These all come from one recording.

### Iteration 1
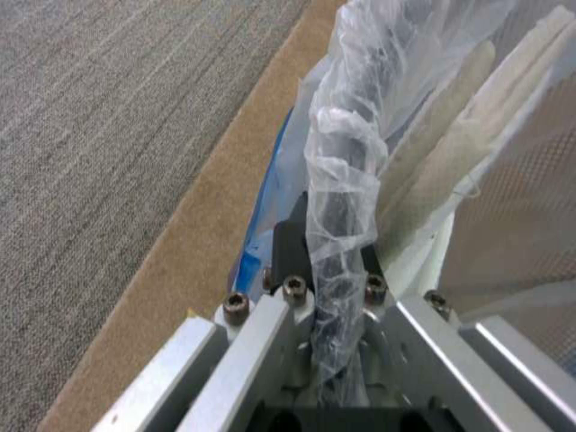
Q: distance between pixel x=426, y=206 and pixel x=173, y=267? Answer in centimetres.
36.3 cm.
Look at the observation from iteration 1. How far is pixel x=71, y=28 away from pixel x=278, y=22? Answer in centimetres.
42.6 cm.
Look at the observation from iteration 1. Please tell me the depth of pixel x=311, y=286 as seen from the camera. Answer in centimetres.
10.6 cm.

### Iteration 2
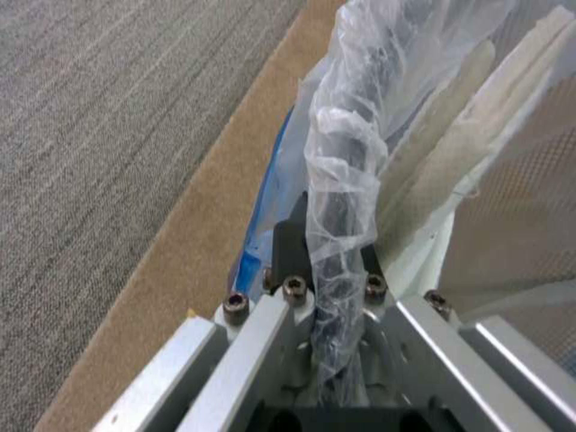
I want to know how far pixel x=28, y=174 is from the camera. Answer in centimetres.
42.7 cm.
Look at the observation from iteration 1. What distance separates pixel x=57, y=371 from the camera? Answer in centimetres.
34.9 cm.
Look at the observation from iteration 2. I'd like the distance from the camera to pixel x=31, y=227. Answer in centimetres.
40.0 cm.
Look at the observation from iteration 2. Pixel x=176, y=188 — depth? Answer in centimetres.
46.4 cm.
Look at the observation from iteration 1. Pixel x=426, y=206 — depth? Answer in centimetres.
14.4 cm.
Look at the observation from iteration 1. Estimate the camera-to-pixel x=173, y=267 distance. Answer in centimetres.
41.7 cm.
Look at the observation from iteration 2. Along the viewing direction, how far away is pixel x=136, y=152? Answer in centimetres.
47.6 cm.
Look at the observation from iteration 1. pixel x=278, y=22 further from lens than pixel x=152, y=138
Yes.
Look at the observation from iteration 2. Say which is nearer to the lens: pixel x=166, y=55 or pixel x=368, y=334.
Pixel x=368, y=334.
